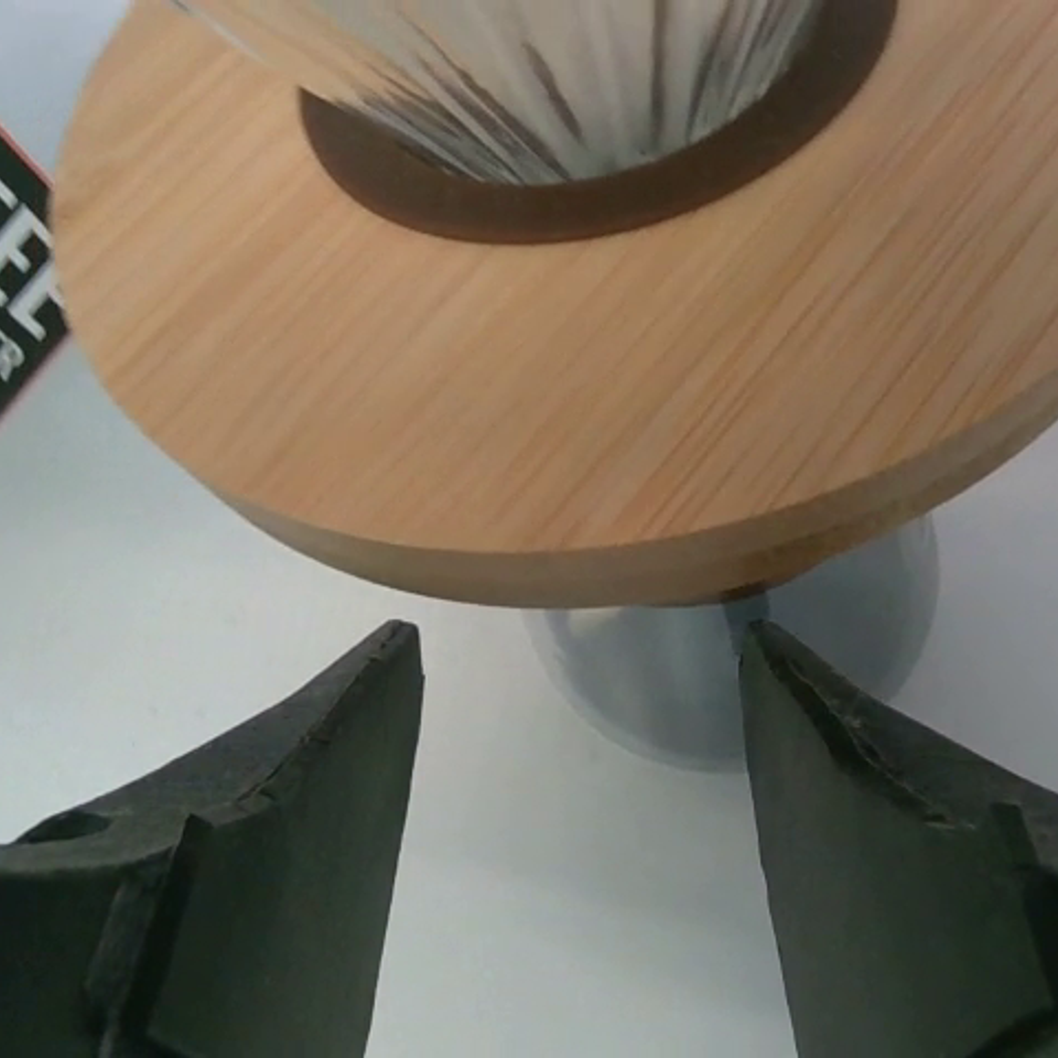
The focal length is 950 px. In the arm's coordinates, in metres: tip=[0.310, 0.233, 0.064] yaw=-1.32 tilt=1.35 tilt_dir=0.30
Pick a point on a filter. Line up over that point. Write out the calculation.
Filter: at (534, 89)
Spot straight below the gripper: (582, 637)
Offset right in the picture ≈ 0.013 m (measured in the arm's xy plane; from this camera angle, the point appears left of the landing spot)
Offset up in the picture ≈ 0.023 m
Picture right, in the arm's axes = (cos(yaw), sin(yaw)) = (cos(-1.32), sin(-1.32)) = (0.248, -0.969)
Picture up, in the arm's axes = (-sin(yaw), cos(yaw)) = (0.969, 0.248)
Move = offset right × picture right + offset up × picture up = 0.013 × (0.248, -0.969) + 0.023 × (0.969, 0.248) = (0.026, -0.007) m
Target = tip + move = (0.310, 0.233) + (0.026, -0.007) = (0.336, 0.226) m
Length of the move = √(0.026² + (-0.007)²) = 0.027 m
Lined up before moving (within 0.02 m)? 0.027 ≥ 0.02, so no
